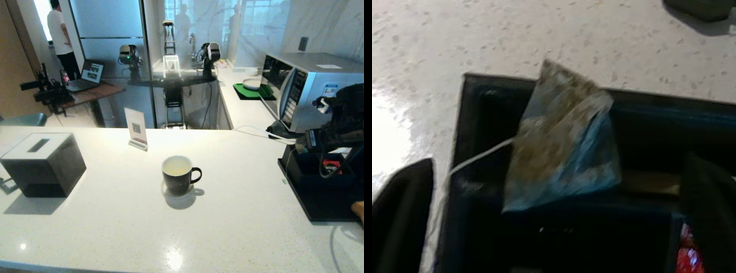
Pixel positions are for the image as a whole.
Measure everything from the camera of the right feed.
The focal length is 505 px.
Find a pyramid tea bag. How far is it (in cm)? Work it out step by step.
Pixel: (563, 137)
Edge pixels: (513, 137), (614, 127)
Size in the image = sqrt((614 - 513)^2 + (137 - 127)^2) = 101 px
Real size ≈ 3.3 cm
Depth = focal length * real size / size in the image = 505 * 3.3 / 101 = 16.5 cm
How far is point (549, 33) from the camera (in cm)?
27.6
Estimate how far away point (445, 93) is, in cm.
26.6
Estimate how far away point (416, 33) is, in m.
0.27
